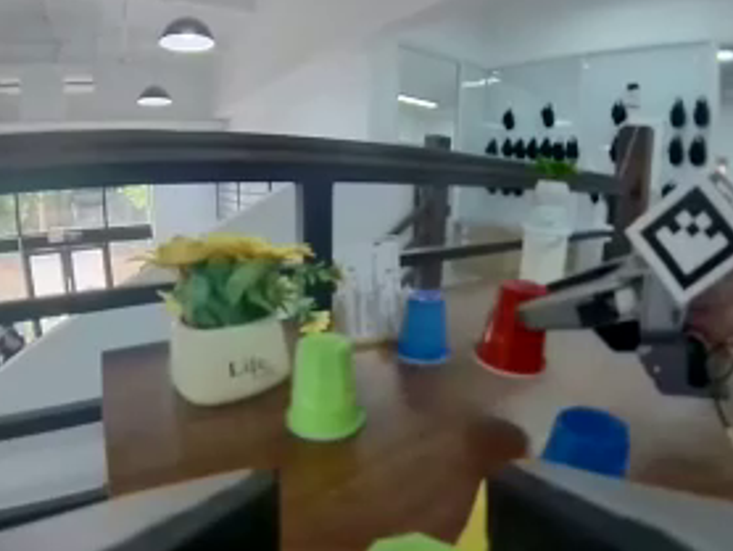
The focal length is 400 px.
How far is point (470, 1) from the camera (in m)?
2.305
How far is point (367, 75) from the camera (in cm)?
326.3
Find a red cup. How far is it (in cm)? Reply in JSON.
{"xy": [510, 346], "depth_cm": 35.8}
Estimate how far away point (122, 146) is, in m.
0.475
